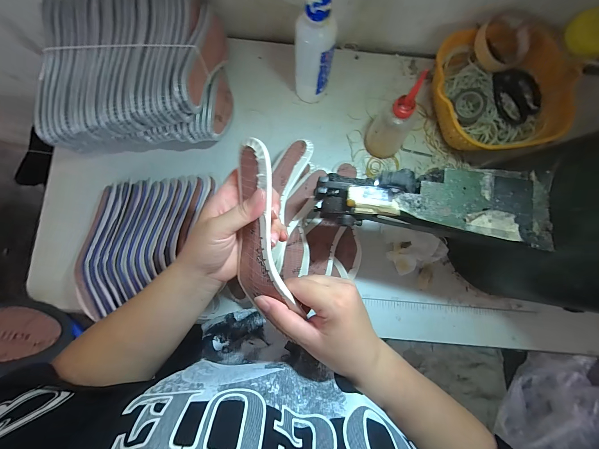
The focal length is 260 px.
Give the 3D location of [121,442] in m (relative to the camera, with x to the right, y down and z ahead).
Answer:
(-0.121, 0.148, 0.176)

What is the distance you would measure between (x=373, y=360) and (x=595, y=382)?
61.20 inches

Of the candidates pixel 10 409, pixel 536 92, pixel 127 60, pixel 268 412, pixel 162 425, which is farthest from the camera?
pixel 536 92

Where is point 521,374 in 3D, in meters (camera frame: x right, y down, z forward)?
(0.931, 0.627, 1.086)

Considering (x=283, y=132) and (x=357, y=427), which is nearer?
(x=357, y=427)

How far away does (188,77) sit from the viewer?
1.105 feet

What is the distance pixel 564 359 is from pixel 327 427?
1.438 meters

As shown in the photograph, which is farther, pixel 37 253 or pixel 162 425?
pixel 37 253

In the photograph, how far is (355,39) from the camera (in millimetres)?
473

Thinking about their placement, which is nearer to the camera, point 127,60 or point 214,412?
point 214,412

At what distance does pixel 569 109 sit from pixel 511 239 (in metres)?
0.306

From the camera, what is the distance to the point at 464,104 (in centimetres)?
44.5

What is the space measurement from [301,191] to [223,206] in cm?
15.9

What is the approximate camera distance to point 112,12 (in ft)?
1.121

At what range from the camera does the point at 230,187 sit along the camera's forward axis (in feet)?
0.906

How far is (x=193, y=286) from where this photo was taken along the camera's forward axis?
0.873 ft

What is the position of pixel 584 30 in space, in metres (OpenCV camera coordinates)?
(0.427, -0.292, 0.389)

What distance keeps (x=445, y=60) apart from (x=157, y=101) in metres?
0.452

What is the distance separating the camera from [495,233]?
0.907 feet

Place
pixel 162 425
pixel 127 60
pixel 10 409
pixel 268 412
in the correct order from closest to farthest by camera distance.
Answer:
pixel 162 425 → pixel 268 412 → pixel 10 409 → pixel 127 60

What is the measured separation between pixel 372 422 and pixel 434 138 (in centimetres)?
45.5

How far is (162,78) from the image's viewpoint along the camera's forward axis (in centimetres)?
33.8

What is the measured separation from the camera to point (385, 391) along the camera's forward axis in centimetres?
25.6
